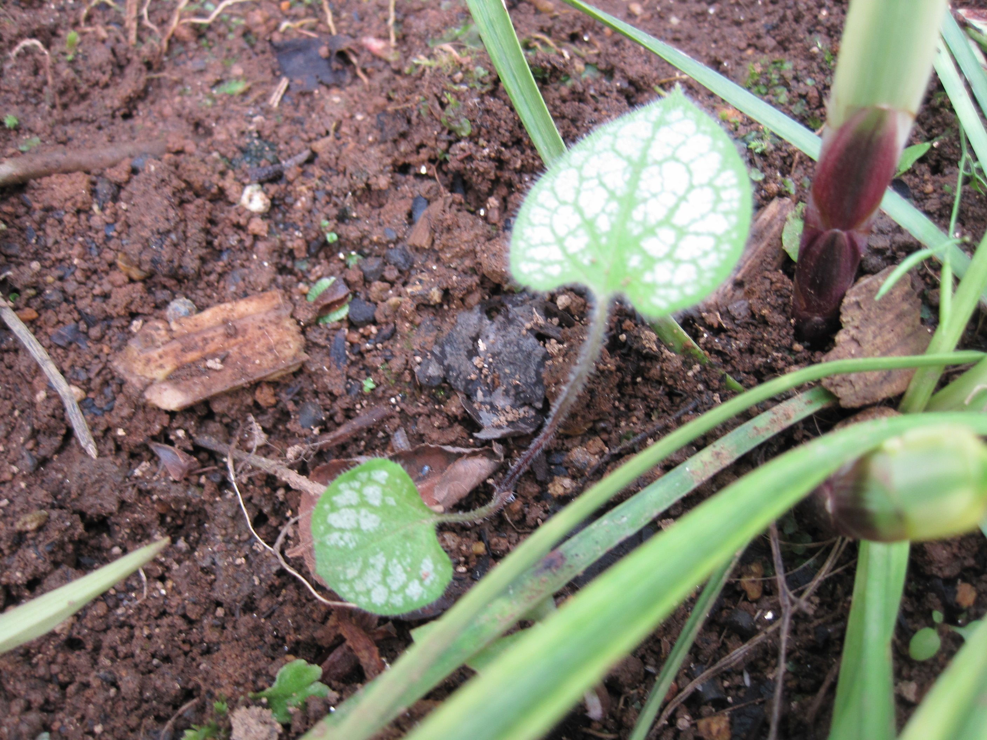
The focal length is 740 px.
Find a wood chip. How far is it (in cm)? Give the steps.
Position in the image: (213, 351)
Edges: (118, 373), (298, 329)
Apparent size = √((298 − 118)² + (373 − 329)²) = 185 px
Real size ≈ 4.0 cm
Distance from the camera = focal length × real size / apparent size = 740 × 4.0 / 185 = 16.0 cm
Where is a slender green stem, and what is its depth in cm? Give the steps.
Position in the image: (562, 399)
Edges: (481, 517), (611, 300)
Apparent size = √((611 − 481)² + (517 − 300)²) = 253 px
Real size ≈ 4.5 cm
Distance from the camera = focal length × real size / apparent size = 740 × 4.5 / 253 = 13.2 cm
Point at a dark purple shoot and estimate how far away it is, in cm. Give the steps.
Position in the image: (843, 214)
Edges: (803, 338), (877, 108)
Apparent size = √((877 − 803)² + (338 − 108)²) = 242 px
Real size ≈ 4.3 cm
Distance from the camera = focal length × real size / apparent size = 740 × 4.3 / 242 = 13.1 cm
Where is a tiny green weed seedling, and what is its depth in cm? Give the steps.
Position in the image: (593, 240)
Edges: (340, 595), (712, 121)
Apparent size = √((712 − 340)² + (595 − 121)²) = 603 px
Real size ≈ 9.7 cm
Distance from the camera = focal length × real size / apparent size = 740 × 9.7 / 603 = 11.9 cm
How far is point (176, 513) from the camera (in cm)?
15.2
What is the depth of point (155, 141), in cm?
17.5
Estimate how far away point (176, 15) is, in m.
0.188
